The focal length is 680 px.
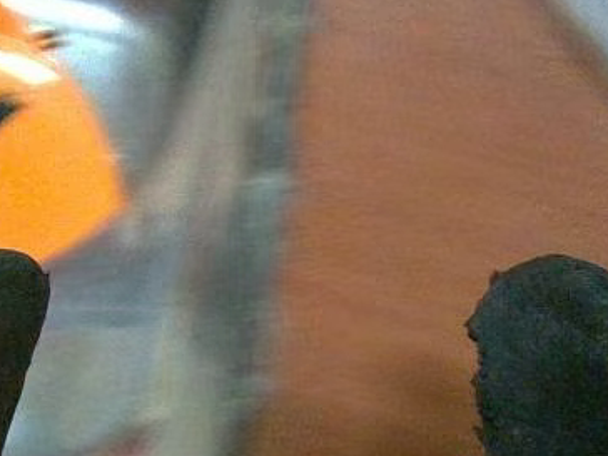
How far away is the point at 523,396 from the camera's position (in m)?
0.092

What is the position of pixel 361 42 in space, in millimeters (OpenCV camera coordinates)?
(23, -75, 275)

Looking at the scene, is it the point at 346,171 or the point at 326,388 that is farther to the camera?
the point at 346,171

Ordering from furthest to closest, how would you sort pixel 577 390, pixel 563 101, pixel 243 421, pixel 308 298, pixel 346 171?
pixel 563 101 > pixel 346 171 > pixel 308 298 > pixel 243 421 > pixel 577 390

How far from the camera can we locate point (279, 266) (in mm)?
181

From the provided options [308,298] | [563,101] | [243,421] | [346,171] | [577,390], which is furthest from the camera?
[563,101]

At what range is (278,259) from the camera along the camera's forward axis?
18.2 centimetres

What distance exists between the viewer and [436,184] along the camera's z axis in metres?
0.223

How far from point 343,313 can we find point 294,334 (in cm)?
1.6

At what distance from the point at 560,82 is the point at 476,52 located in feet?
0.115

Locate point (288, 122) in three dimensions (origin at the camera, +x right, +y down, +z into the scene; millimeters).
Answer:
(-6, -35, 225)

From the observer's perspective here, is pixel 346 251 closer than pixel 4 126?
Yes

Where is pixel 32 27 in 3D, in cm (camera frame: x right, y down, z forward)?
(-17.3, -12.8, 40.8)

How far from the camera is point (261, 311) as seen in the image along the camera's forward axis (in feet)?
0.547

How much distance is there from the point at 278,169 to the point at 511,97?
115mm

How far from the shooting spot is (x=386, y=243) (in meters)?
0.198

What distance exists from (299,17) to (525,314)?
210mm

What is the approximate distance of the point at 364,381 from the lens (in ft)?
0.533

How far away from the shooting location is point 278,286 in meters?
0.176

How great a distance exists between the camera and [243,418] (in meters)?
0.144

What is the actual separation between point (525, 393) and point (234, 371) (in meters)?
0.074

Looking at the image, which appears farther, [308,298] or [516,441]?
[308,298]

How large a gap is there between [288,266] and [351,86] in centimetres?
9.6
